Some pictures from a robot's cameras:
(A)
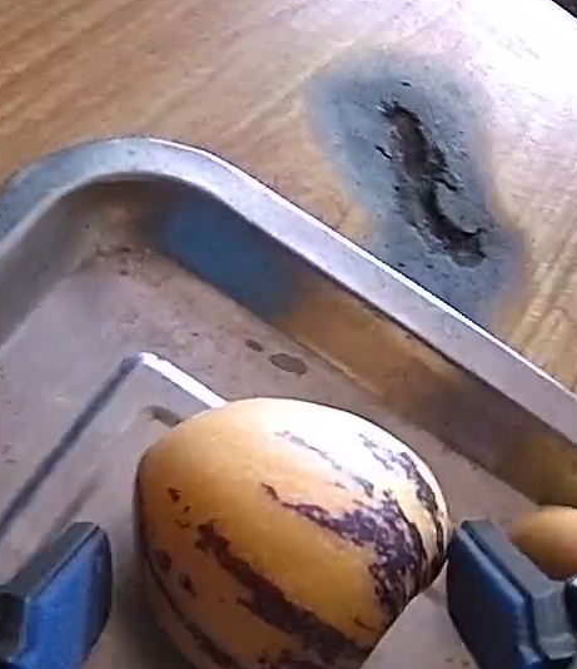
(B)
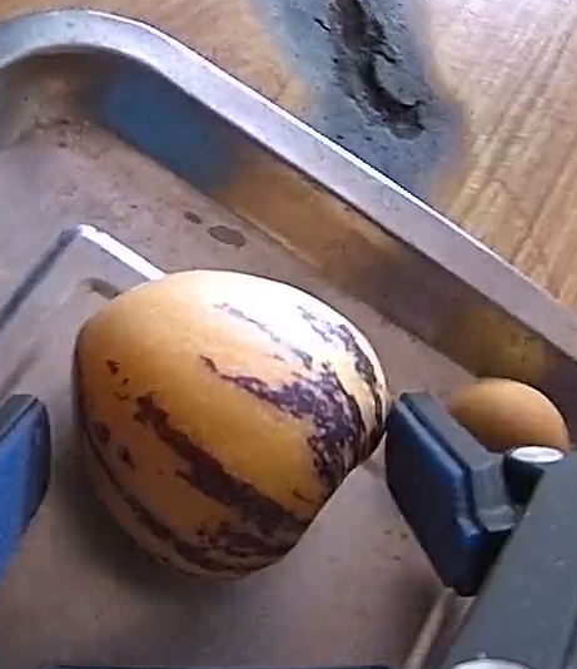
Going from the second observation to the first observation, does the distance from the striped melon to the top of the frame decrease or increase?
increase
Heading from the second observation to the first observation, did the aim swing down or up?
up
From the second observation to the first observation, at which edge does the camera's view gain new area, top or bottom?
top
